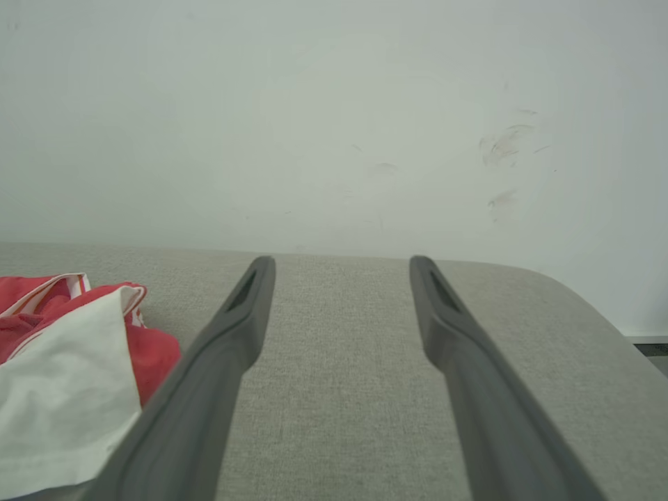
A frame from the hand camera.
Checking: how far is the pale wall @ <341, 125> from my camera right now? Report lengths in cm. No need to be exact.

52 cm.

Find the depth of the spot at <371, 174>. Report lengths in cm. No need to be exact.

56 cm.

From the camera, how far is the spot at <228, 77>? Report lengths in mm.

487 mm.

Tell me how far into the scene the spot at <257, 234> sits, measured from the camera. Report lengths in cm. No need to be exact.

61 cm.

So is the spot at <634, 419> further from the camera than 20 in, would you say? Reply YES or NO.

NO.

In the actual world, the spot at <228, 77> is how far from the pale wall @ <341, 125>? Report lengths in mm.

176 mm.

